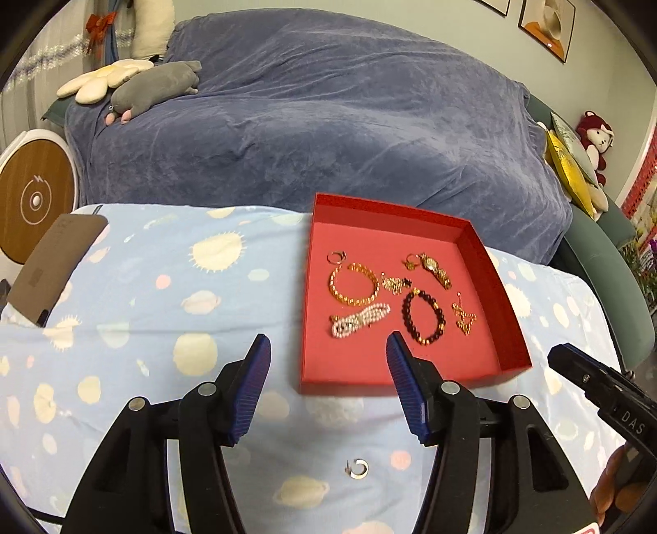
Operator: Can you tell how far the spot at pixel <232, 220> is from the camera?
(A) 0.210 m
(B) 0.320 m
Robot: B
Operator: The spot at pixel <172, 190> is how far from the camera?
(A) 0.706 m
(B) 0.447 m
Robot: A
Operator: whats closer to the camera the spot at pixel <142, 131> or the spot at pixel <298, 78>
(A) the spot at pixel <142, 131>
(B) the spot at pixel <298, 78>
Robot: A
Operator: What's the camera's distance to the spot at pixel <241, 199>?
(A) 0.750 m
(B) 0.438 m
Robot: A
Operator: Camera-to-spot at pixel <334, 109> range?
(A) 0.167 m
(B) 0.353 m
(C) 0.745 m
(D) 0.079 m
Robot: C
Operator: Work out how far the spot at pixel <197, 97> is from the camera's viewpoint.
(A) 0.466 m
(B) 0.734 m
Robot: B
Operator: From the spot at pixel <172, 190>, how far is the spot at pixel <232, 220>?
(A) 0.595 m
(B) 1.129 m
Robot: A
